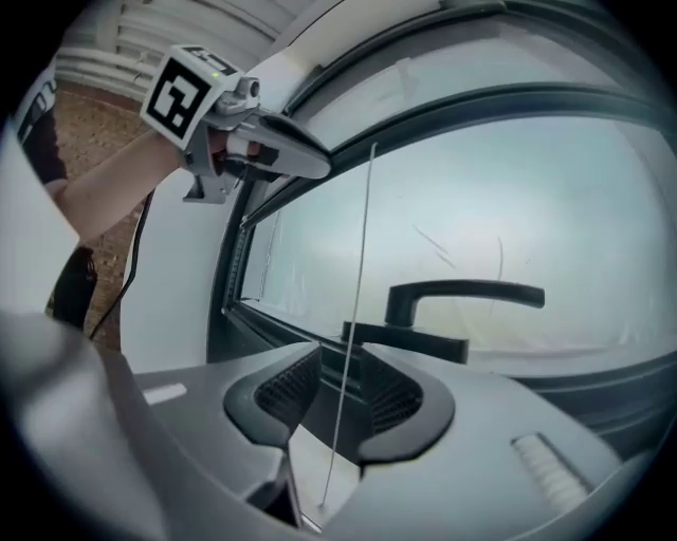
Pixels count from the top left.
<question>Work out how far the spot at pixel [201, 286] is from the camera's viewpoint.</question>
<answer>33.9cm.</answer>
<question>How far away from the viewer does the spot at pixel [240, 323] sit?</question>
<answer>24.4cm.</answer>
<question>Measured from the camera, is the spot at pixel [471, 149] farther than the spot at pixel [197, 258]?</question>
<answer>No.</answer>
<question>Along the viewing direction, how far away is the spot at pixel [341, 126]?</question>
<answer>33.5cm.</answer>
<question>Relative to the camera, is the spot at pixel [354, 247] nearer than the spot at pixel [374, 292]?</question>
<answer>No.</answer>
